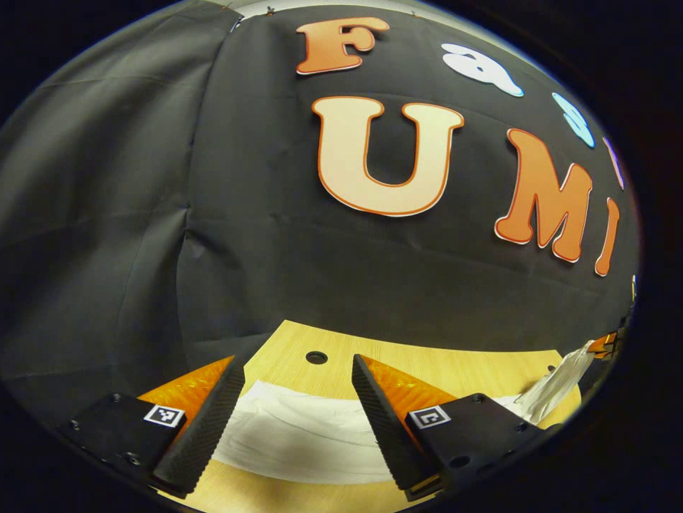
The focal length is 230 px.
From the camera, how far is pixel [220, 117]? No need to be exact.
~15 inches
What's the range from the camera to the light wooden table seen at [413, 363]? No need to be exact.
~20 inches
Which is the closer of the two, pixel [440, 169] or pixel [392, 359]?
pixel [440, 169]
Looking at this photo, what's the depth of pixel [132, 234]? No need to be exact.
~13 inches
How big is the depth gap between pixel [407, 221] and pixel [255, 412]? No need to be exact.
~7 inches
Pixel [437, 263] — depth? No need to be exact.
~19 inches
